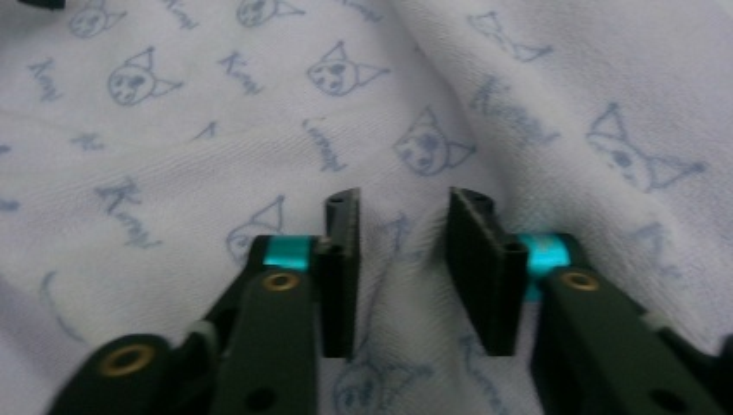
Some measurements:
Please report the distance between the lens and the point at 50,213. Give it in inches.
=> 4.2
Verify: the point at 410,135 has smaller depth from the camera than the point at 709,256.
=> no
Going by depth from the camera, is the point at 249,111 the nearer one relative to the point at 484,166?
=> no
How far does the point at 429,343 lie from the point of view of this shot in inches?
=> 3.4
Find the real distance, not the image one, between the point at 50,213 and the point at 484,166. Give it in inches.
=> 4.9
